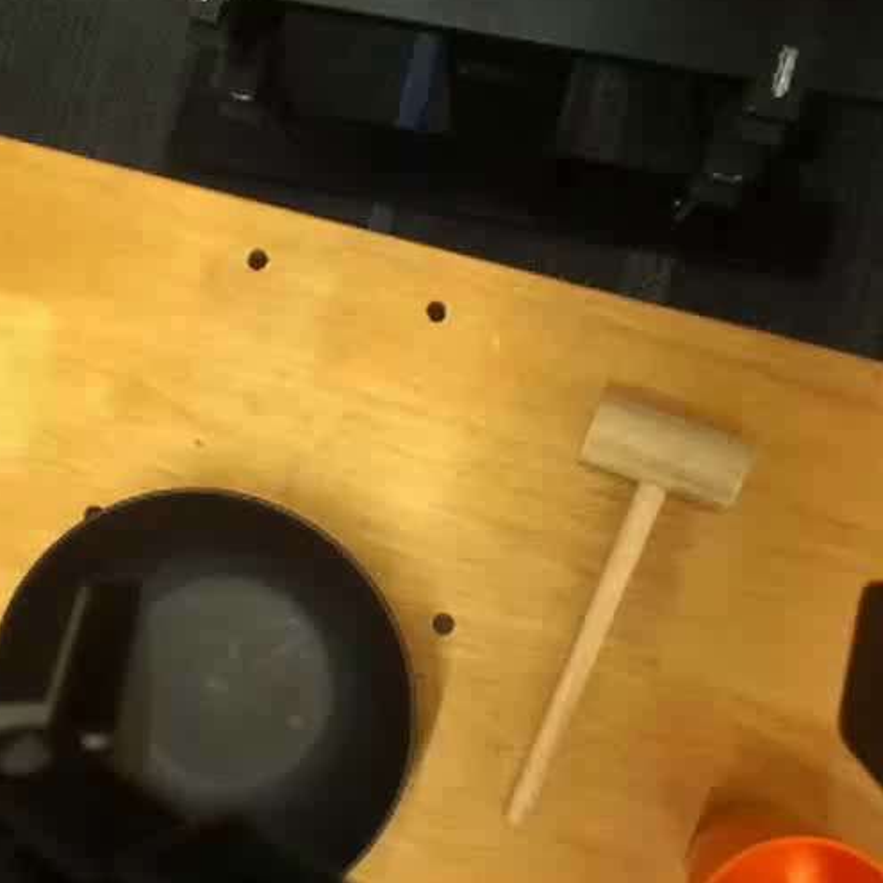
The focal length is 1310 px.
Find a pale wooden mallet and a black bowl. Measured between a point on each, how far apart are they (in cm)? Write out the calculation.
Pale wooden mallet: at (650, 445), depth ≈ 51.1 cm
Black bowl: at (268, 694), depth ≈ 56.8 cm
Difference in the image plane ≈ 18.3 cm
Depth difference = 56.8 − 51.1 = 5.7 cm
Straight-line distance = √(difference in the image plane² + depth difference²) = √(18.3² + 5.7²) = 19.2 cm
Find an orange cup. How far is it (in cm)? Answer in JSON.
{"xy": [767, 867], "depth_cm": 50.9}
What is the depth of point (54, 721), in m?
0.121
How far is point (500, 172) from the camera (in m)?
1.382
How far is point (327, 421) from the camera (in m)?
0.561
